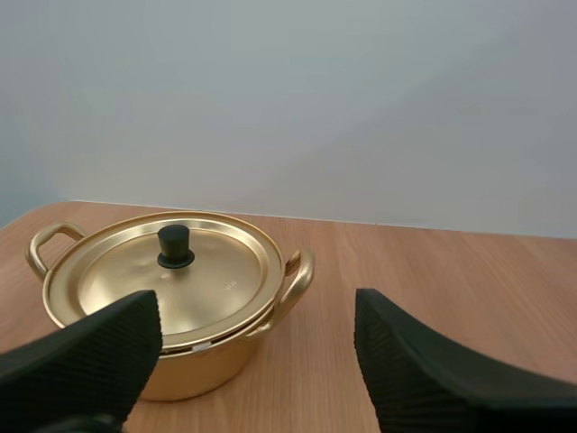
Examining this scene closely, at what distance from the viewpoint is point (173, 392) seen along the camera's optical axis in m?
0.236

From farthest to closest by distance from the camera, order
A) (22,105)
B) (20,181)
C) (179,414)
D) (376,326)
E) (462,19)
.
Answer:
(20,181) > (22,105) > (462,19) > (179,414) > (376,326)

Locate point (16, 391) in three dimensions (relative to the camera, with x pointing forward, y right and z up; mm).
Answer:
(62, -49, -31)

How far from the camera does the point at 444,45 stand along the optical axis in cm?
40.0

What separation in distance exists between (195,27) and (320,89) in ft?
0.524

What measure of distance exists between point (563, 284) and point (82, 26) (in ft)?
2.084

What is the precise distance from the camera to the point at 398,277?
1.309 feet

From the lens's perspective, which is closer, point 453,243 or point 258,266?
point 258,266

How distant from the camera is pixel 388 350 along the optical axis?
8.6 cm

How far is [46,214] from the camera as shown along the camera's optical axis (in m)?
0.468

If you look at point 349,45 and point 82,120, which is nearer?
point 349,45

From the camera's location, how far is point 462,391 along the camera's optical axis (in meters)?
0.057

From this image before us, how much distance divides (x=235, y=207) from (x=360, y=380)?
303 millimetres

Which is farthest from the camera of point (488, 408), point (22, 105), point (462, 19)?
point (22, 105)

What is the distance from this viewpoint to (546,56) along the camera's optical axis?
404 mm

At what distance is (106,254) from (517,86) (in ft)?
1.570

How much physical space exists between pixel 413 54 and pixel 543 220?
0.311 metres

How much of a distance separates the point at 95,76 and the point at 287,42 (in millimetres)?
237

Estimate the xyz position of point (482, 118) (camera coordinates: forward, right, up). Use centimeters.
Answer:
(43.8, 23.6, 12.2)

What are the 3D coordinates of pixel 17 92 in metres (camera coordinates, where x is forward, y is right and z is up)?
(0.433, -0.346, 0.154)

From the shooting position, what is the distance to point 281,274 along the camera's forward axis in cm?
26.4

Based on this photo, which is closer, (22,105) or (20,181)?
(22,105)

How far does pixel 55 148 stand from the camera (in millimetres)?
468
